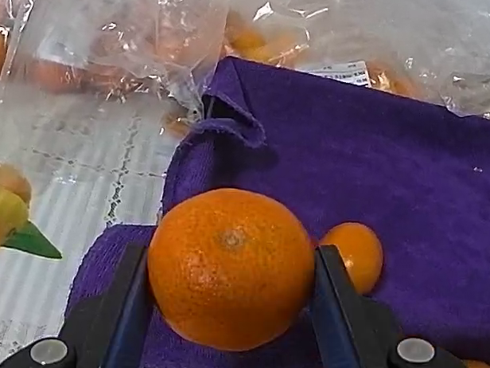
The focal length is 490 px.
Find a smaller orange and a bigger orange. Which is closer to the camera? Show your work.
Smaller orange: at (359, 248), depth ≈ 20.9 cm
Bigger orange: at (231, 258), depth ≈ 10.4 cm
Compare the depths: 10.4 < 20.9
Closer to the camera: bigger orange
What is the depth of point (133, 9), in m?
0.315
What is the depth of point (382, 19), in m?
0.380
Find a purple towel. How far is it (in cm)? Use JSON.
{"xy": [483, 215], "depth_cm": 29.5}
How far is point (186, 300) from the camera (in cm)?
10.2
